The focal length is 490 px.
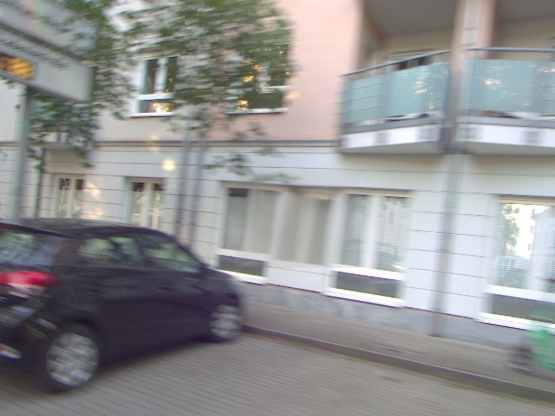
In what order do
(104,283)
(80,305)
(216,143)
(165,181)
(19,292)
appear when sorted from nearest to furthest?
(19,292) → (80,305) → (104,283) → (216,143) → (165,181)

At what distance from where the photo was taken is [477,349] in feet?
23.9

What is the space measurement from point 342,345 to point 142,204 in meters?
7.39

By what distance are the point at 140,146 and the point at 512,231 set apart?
8.40m

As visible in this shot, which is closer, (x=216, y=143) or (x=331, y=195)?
(x=331, y=195)

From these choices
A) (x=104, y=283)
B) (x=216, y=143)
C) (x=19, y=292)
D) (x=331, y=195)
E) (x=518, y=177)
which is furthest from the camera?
(x=216, y=143)

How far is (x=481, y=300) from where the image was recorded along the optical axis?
7.82 metres

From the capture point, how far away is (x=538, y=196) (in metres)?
7.64

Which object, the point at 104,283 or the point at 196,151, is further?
the point at 196,151

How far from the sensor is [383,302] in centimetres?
881

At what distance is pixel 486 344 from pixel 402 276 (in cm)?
175

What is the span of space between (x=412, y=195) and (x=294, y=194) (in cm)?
230

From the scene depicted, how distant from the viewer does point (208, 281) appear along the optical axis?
19.8 feet

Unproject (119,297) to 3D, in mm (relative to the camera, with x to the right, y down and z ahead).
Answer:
(-1460, 795, 4484)

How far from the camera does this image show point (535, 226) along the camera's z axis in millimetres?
7812

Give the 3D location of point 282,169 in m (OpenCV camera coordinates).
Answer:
(0.11, -0.73, 10.02)

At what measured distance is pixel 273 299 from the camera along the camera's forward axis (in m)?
9.76

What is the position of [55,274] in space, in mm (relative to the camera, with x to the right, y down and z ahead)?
(-1868, 539, 4100)

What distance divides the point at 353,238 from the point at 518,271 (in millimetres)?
2874

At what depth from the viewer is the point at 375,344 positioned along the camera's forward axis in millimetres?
6841

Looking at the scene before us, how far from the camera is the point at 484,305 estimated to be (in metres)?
7.91

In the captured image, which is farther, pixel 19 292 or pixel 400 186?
pixel 400 186

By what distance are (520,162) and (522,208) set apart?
71cm
